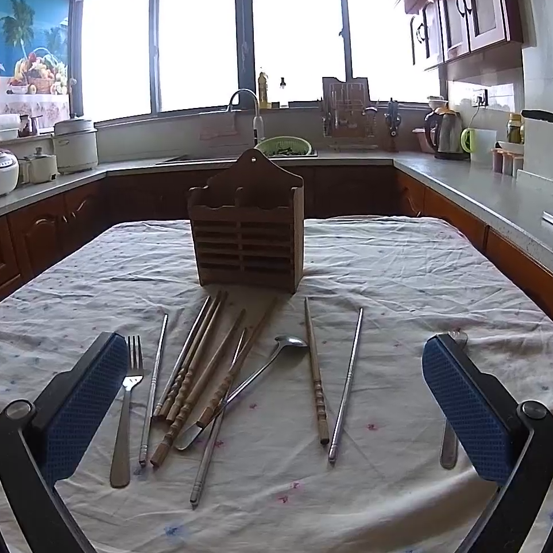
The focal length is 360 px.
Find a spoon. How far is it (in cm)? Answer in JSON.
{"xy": [190, 432], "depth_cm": 23.6}
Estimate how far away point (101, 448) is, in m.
0.21
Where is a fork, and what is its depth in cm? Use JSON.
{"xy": [120, 474], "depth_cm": 19.2}
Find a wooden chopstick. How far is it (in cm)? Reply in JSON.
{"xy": [309, 326], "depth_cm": 38.2}
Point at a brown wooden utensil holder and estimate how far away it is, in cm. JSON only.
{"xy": [248, 215], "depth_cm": 45.3}
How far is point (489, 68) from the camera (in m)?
1.30
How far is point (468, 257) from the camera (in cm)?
53.3
